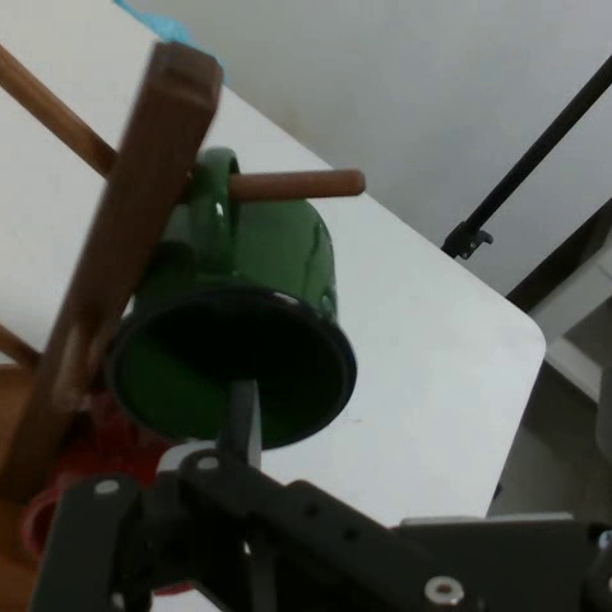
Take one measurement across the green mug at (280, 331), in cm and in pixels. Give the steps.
Real size ≈ 8.5 cm
Endpoints: (146, 269), (354, 366)
Apparent size = √((354 − 146)² + (366 − 269)²) = 230 px
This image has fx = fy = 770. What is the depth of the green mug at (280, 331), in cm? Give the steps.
Distance = focal length × real size ÷ apparent size = 770 × 8.5 ÷ 230 = 28.5 cm
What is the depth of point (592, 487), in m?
1.40
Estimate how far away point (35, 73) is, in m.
0.64
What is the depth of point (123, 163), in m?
0.25
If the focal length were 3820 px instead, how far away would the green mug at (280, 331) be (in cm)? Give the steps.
Distance = focal length × real size ÷ apparent size = 3820 × 8.5 ÷ 230 = 141.2 cm
